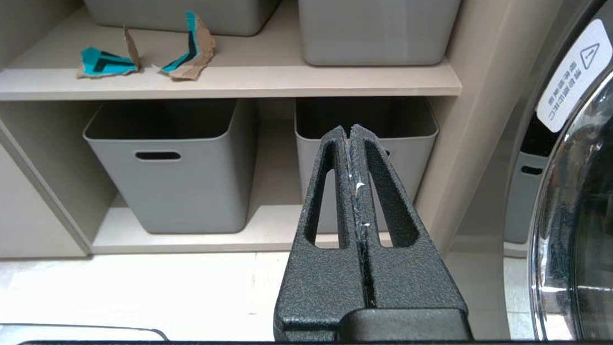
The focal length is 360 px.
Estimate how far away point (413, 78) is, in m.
0.564
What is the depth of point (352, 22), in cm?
52.3
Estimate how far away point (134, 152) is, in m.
0.626
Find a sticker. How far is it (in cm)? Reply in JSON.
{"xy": [589, 55], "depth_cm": 29.8}
